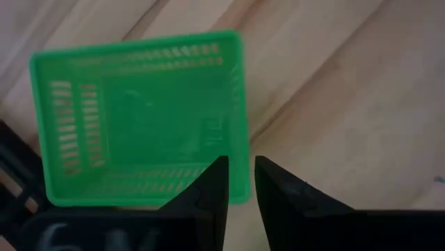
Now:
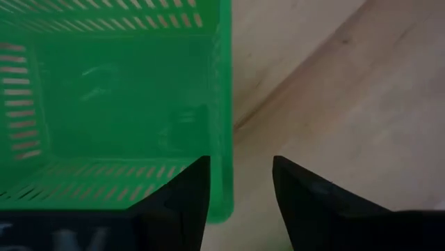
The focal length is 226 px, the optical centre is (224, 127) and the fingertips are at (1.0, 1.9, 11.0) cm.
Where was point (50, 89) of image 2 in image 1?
[111, 114]
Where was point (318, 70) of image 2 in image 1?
[316, 89]
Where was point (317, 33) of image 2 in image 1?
[314, 62]
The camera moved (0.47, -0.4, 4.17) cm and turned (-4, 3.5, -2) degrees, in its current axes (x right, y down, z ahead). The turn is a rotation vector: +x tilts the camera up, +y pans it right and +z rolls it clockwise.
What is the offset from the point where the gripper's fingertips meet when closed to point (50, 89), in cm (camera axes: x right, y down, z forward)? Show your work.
Match in image 1: (111, 114)
Lens distortion: small
With the camera's turn undone = (111, 114) rotated by (4, -3.5, 2) degrees = (93, 93)
Disparity in x = 93 − 50 = 43 px
Pixels from centre = 93 − 224 = -131 px
Depth = (focal length × move right − pixels from centre × move ahead) / disparity = (226 × 0.47 − (-131) × 4.17) / 43 = (106.22 − (-546.27)) / 43 = 652.49 / 43 = 15.2 cm
Right of the camera = (x − centre x) × depth / focal length = (50 − 224) × 15.2 / 226 = -11.7 cm
Down from the camera = (y − centre y) × depth / focal length = (89 − 127) × 15.2 / 226 = -2.6 cm
Offset = (right, down, depth) − fingertips = (-11.7, -2.6, 15.2) − (1.0, 1.9, 11.0) = (-12.7, -4.5, 4.2) cm
Would the fingertips close on that exact spot? no
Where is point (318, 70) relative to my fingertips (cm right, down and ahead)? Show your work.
Match in image 1: (316, 89)
Lens distortion: small
With the camera's turn undone = (316, 89) rotated by (4, -3.5, 2) degrees = (303, 77)
Disparity in x = 303 − 318 = -15 px
Pixels from centre = 303 − 224 = 79 px
Depth = (focal length × move right − pixels from centre × move ahead) / disparity = (226 × 0.47 − 79 × 4.17) / (-15) = (106.22 − 329.43) / (-15) = -223.21 / (-15) = 14.9 cm
Right of the camera = (x − centre x) × depth / focal length = (318 − 224) × 14.9 / 226 = 6.2 cm
Down from the camera = (y − centre y) × depth / focal length = (70 − 127) × 14.9 / 226 = -3.8 cm
Offset = (right, down, depth) − fingertips = (6.2, -3.8, 14.9) − (1.0, 1.9, 11.0) = (5.2, -5.7, 3.9) cm
Would the fingertips close on that exact spot? no
